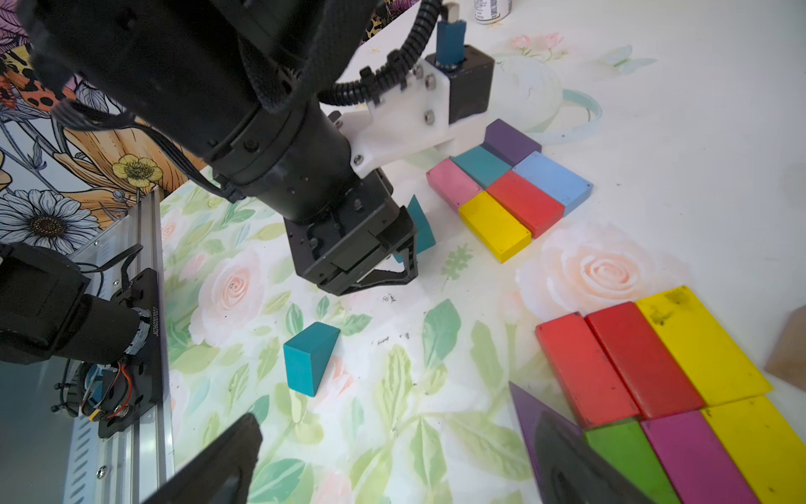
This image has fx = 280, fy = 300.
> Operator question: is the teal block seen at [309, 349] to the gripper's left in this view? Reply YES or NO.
YES
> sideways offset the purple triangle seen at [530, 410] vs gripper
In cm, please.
8 centimetres right
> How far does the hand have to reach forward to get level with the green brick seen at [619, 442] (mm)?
34 millimetres
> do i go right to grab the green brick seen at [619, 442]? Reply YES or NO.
YES
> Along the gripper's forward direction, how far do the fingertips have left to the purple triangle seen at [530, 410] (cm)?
5 centimetres
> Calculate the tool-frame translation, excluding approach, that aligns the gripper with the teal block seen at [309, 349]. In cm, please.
7 centimetres left, 7 centimetres down
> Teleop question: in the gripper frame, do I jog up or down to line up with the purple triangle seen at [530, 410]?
down
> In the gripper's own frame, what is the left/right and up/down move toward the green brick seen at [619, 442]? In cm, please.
12 centimetres right, 6 centimetres down
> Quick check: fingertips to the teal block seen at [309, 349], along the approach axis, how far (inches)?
4 inches
